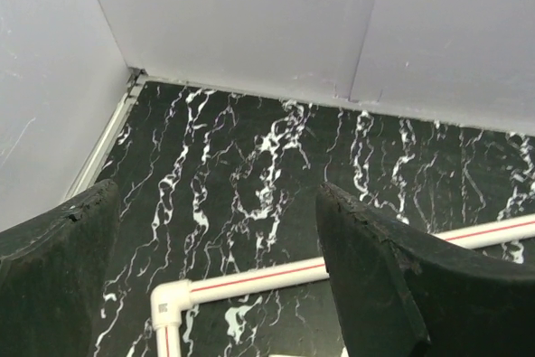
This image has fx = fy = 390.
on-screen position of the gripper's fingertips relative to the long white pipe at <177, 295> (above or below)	above
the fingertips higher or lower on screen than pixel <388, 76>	lower
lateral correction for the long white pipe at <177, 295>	left
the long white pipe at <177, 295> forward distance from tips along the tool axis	7.1 cm
